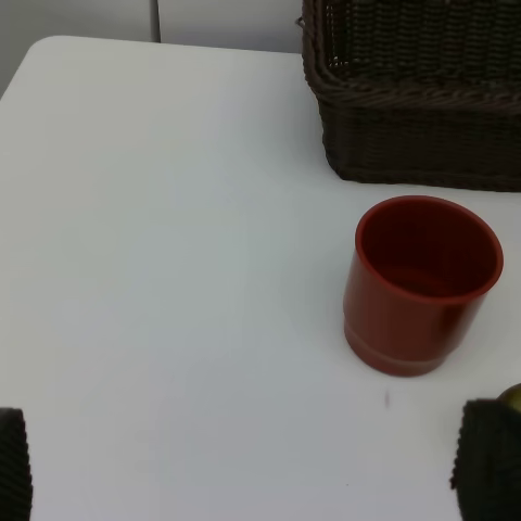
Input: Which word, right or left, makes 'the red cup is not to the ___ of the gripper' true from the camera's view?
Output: left
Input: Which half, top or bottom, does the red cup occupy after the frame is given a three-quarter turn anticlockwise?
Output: bottom
